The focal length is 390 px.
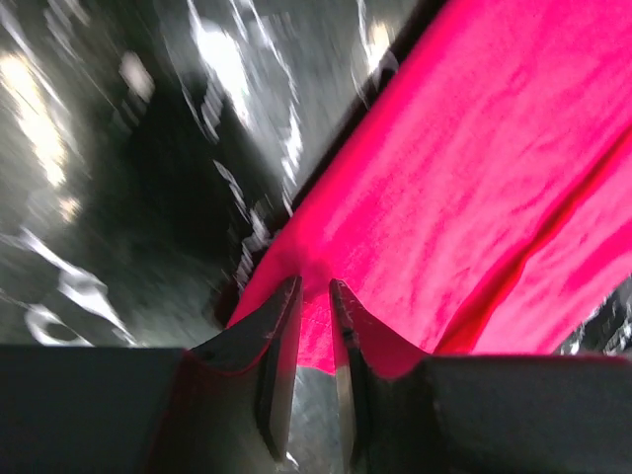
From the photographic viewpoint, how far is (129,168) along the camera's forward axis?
11.0 centimetres

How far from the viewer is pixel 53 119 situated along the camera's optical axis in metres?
0.097

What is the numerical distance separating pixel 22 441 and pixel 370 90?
0.406ft

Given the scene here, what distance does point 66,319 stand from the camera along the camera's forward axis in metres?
0.124

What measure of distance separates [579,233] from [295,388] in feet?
0.545

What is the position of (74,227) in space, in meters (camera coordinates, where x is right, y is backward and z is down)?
(-0.071, -0.112, -0.004)

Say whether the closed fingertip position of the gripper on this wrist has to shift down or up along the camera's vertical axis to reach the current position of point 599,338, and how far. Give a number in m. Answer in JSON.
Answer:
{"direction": "down", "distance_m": 0.057}

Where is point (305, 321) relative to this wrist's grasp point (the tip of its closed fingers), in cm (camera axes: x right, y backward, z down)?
(-0.3, -0.9, 1.4)

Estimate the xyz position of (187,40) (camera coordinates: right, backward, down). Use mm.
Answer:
(-34, -100, -53)

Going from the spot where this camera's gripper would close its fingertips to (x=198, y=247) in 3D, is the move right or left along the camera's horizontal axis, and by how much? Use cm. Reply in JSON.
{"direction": "left", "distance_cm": 3.8}

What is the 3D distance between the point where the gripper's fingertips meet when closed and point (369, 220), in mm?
35

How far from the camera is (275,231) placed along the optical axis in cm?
13.9

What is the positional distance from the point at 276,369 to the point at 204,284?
57 mm

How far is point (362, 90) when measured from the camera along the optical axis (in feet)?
0.412

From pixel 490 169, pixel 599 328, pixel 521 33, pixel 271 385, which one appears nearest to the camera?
pixel 271 385

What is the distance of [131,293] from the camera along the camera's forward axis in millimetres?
128

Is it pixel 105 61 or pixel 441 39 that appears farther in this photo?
pixel 441 39

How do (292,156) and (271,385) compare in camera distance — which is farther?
(292,156)

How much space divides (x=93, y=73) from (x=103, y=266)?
57 mm

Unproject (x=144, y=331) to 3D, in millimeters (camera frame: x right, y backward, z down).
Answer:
(-62, -137, 33)

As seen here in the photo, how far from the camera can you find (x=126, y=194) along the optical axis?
0.370 ft

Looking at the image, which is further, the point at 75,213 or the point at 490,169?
the point at 490,169

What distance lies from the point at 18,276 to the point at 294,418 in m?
0.139

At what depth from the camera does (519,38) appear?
0.132 meters

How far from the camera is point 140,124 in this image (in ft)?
0.346

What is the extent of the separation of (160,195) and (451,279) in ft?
0.436

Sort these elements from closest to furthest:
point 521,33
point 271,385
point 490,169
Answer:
point 271,385 < point 521,33 < point 490,169
